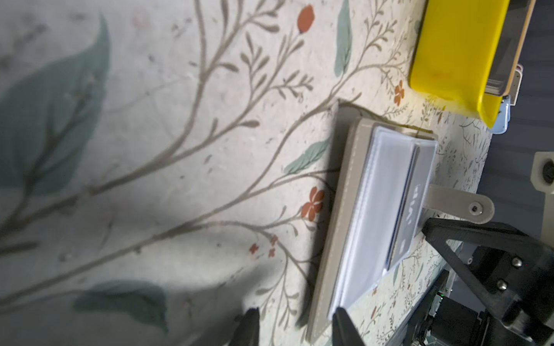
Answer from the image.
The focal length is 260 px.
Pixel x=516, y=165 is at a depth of fifty-four centimetres.
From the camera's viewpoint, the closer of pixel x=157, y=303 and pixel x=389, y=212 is pixel x=157, y=303.
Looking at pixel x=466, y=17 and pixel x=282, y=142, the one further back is pixel x=466, y=17.
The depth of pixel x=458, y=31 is thirteen centimetres.
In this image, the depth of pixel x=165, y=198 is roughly seven centimetres.
